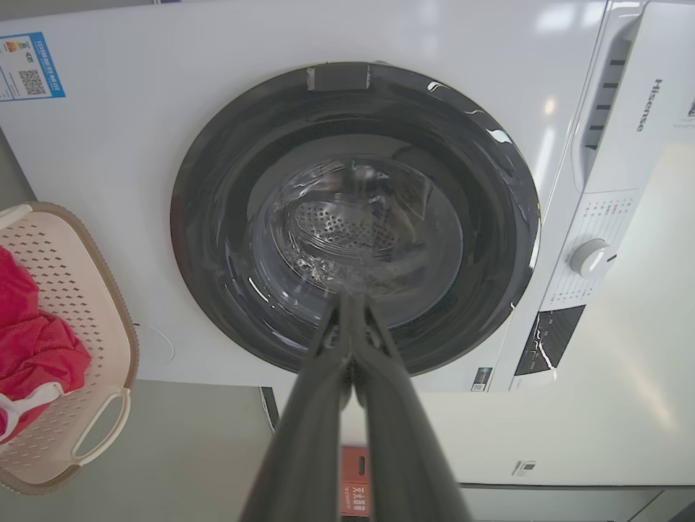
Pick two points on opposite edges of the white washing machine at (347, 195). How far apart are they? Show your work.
Physical size ~ 88.1 cm
Endpoints: (37, 195), (639, 195)
Size in pixels = 639 - 37 = 602 px
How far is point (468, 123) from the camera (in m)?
0.427
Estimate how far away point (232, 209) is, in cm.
49.0
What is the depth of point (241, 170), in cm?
46.0
